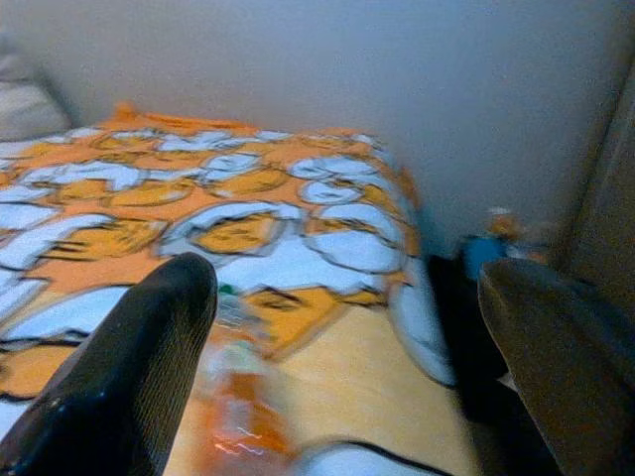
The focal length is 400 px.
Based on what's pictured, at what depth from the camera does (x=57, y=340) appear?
341 mm

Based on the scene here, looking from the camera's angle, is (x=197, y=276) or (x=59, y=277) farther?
(x=59, y=277)

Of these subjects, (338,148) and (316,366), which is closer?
(316,366)

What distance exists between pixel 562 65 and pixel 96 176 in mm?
1052

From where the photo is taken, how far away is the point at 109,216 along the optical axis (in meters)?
0.58

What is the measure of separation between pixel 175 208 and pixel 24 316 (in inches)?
10.53

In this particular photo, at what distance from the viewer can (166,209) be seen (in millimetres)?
601

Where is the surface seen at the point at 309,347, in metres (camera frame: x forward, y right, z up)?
(0.331, -0.007, -0.094)

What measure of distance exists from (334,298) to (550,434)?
316 mm

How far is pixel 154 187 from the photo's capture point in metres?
0.69

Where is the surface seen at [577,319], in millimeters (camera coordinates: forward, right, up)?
(70, 46, -15)

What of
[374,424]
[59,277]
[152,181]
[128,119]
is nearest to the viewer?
[374,424]

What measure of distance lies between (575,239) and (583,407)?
4.060 feet

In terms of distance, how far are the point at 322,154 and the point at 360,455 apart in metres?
0.68

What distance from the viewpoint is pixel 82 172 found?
2.543 feet

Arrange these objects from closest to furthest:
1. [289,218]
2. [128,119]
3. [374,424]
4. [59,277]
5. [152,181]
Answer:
[374,424] → [59,277] → [289,218] → [152,181] → [128,119]

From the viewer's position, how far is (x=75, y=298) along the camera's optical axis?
392 millimetres

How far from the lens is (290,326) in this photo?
354 mm

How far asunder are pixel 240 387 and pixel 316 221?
324 millimetres

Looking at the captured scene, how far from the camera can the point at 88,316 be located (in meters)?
0.37

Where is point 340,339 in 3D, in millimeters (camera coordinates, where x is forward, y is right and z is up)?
(342, 20, -90)

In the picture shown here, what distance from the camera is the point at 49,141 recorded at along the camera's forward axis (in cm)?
95.9

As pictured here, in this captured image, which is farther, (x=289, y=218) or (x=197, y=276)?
(x=289, y=218)
